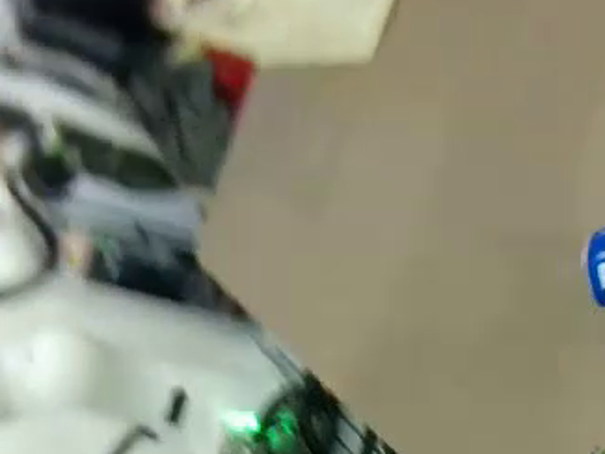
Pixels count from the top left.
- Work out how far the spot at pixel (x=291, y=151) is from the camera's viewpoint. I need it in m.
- 0.911 m.
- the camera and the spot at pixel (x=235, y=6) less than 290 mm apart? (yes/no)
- No.
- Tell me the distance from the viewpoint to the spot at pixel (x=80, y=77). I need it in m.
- 1.892 m.
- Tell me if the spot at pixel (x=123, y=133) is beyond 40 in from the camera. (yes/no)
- Yes.
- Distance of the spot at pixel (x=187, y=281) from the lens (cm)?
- 289.7 cm.
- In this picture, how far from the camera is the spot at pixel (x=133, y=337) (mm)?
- 1951 mm.
